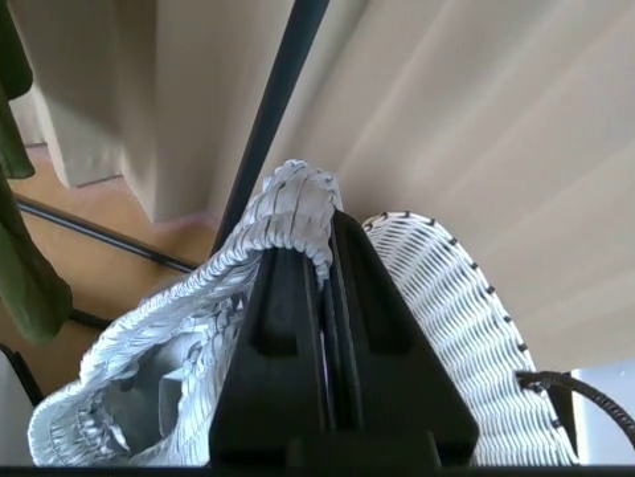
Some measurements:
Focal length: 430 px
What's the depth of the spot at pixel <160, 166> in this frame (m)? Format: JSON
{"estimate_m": 0.677}
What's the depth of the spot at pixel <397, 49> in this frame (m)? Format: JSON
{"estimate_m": 0.484}
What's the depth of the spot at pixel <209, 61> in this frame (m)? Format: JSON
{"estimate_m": 0.523}
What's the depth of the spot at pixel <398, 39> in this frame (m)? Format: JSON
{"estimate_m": 0.472}
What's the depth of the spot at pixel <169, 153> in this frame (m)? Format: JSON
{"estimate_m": 0.658}
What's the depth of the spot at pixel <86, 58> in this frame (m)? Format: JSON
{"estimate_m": 0.568}
